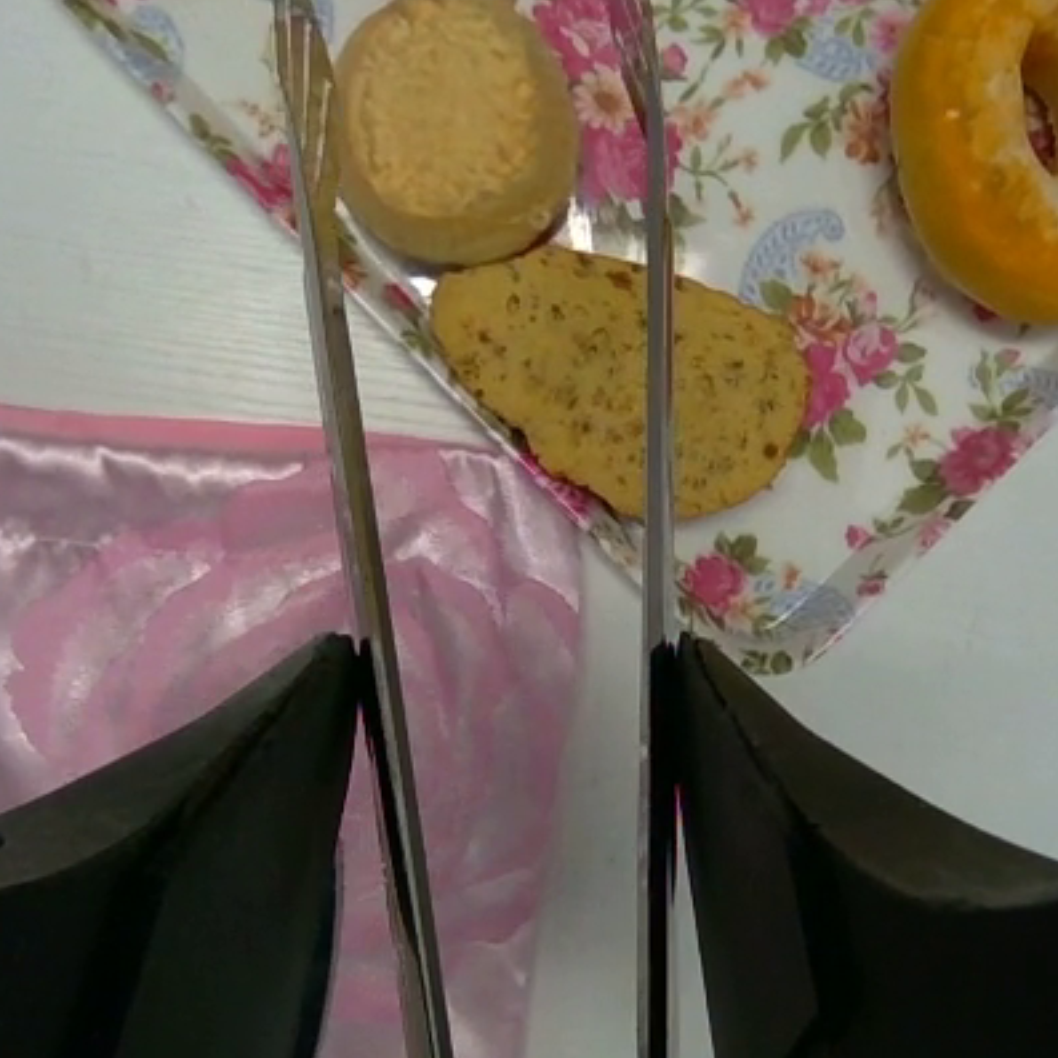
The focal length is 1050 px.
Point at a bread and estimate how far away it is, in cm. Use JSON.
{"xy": [454, 123], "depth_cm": 24.8}
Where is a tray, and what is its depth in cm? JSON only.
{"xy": [851, 462], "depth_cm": 29.7}
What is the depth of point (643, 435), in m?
0.269
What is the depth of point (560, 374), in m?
0.272
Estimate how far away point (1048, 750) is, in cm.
30.6
